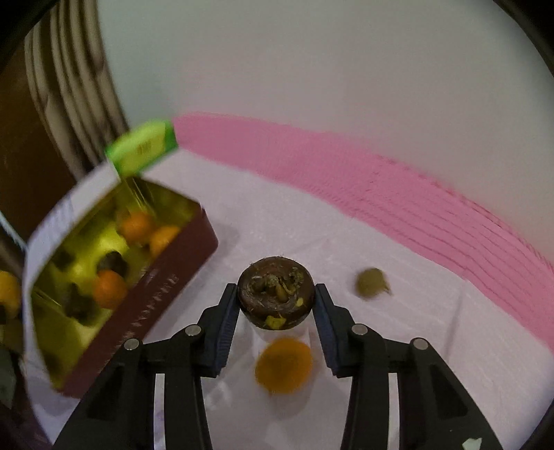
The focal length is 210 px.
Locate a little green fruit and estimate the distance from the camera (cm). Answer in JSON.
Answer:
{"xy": [371, 282], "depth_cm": 15.2}

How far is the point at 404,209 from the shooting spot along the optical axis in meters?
0.222

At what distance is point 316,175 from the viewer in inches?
10.52

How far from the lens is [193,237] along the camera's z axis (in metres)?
0.174

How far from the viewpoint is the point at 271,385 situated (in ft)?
0.359

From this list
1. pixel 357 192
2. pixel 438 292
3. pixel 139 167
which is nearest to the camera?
pixel 438 292

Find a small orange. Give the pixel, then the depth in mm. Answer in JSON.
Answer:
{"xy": [283, 368], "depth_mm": 111}

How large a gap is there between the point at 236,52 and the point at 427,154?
373 mm

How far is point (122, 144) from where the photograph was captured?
299mm

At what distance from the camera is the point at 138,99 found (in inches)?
23.12

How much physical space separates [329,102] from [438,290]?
12.35 inches

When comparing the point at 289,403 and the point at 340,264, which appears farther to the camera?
the point at 340,264

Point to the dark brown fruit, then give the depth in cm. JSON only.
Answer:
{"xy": [276, 293], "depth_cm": 10.0}

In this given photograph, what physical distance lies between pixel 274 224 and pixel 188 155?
210mm

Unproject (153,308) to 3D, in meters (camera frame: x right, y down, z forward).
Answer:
(-0.104, 0.063, 0.154)

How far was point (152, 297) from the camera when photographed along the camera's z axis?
0.499 ft

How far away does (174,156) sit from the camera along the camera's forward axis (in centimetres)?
34.0

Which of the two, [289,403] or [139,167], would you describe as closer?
[289,403]

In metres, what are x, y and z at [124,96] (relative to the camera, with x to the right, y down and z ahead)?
(-0.695, -0.637, 0.646)

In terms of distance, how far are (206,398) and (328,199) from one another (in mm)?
232
